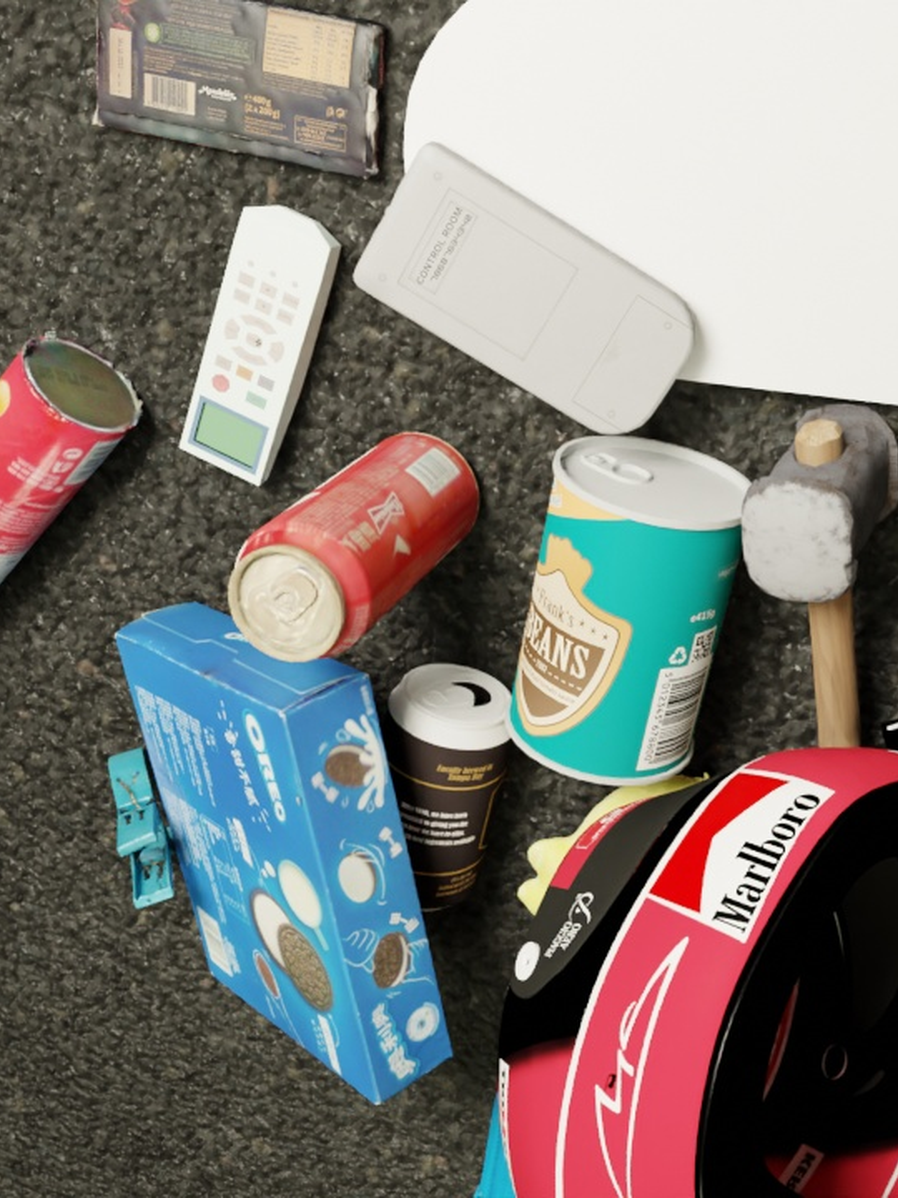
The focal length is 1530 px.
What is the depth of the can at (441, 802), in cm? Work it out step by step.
Endpoints: (441, 663), (441, 909)
True size ≈ 13.7 cm
Size in pixels = 909 - 663 = 246 px
Depth = focal length × true size / size in pixels = 1530 × 13.7 / 246 = 85.2 cm
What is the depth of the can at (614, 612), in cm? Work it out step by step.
Endpoints: (658, 440), (598, 784)
True size ≈ 17.4 cm
Size in pixels = √((658 - 598)² + (784 - 440)²) = 349 px
Depth = focal length × true size / size in pixels = 1530 × 17.4 / 349 = 76.3 cm
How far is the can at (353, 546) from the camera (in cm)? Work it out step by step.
Endpoints: (249, 640), (453, 446)
True size ≈ 13.7 cm
Size in pixels = √((453 - 249)² + (640 - 446)²) = 282 px
Depth = focal length × true size / size in pixels = 1530 × 13.7 / 282 = 74.3 cm
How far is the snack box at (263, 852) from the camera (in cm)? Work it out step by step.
Endpoints: (231, 618), (357, 1089)
True size ≈ 26.9 cm
Size in pixels = √((357 - 231)² + (1089 - 618)²) = 488 px
Depth = focal length × true size / size in pixels = 1530 × 26.9 / 488 = 84.3 cm
